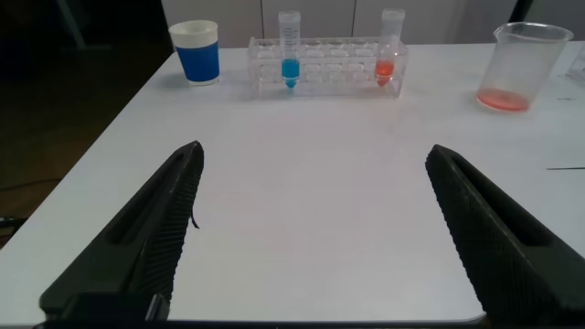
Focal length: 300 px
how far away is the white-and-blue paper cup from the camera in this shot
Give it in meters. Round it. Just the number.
0.49
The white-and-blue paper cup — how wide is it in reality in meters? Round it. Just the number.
0.06
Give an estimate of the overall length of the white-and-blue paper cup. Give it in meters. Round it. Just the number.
0.11
